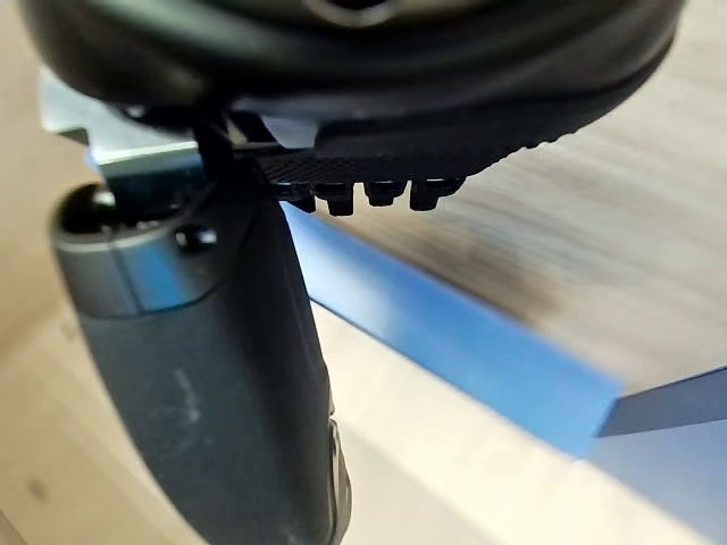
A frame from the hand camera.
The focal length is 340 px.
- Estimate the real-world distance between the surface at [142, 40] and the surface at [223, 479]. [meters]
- Looks like 0.068 meters.
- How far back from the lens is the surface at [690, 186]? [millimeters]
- 123 millimeters from the camera.
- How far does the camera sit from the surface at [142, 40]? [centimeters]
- It's about 3.9 centimeters away.
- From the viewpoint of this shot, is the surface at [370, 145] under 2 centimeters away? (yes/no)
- No
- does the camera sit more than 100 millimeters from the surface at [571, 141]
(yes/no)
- Yes
